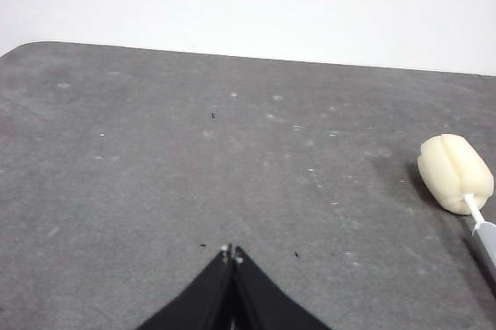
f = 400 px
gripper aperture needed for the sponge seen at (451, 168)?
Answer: 2.1 inches
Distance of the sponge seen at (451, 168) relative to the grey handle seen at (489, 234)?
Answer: 2.8 inches
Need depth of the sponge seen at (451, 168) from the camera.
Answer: 14.3 inches
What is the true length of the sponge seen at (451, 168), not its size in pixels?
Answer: 3.2 inches
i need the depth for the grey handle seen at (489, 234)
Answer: 12.4 inches
